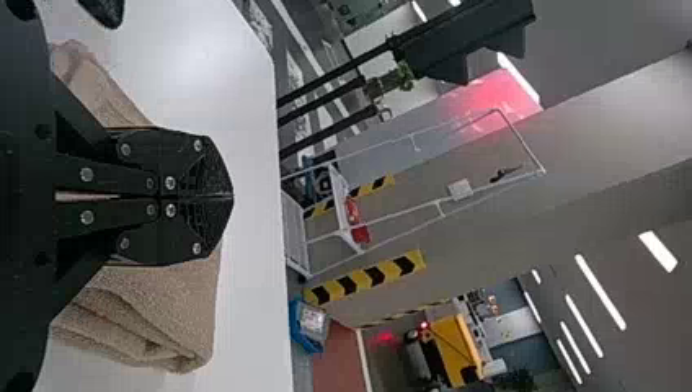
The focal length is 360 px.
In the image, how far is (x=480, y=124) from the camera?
8.046 feet

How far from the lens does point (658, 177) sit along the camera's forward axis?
1833 mm

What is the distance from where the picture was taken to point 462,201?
216.3cm

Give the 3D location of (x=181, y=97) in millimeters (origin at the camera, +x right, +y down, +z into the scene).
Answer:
(-206, -119, 429)

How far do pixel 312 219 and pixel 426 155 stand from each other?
3.052 ft

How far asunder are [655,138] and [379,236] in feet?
5.217

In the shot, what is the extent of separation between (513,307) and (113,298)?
46.360 ft

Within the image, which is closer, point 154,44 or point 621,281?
point 154,44

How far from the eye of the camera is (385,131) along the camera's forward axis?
2777 mm

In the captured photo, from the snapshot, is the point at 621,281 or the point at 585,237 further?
the point at 621,281

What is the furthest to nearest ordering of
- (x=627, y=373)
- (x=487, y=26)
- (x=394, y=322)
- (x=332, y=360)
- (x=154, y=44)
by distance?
(x=627, y=373) → (x=394, y=322) → (x=332, y=360) → (x=487, y=26) → (x=154, y=44)

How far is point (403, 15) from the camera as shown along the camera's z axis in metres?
8.496

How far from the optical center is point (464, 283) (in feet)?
8.043

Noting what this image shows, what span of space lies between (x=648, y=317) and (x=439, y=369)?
98.53 inches

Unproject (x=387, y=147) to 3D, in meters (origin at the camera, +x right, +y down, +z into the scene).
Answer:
(0.269, -0.346, 2.633)

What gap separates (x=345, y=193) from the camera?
2.302 metres

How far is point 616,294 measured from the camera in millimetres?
4817

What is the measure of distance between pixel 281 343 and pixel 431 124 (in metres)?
2.418

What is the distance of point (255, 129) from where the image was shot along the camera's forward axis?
58.7 centimetres

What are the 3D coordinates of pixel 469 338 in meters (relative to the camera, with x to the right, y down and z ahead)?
(1.403, 1.720, 4.199)

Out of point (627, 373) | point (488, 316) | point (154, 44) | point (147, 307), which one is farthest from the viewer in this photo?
point (488, 316)

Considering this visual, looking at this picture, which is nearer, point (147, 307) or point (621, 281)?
point (147, 307)

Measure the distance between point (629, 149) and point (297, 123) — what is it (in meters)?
2.710
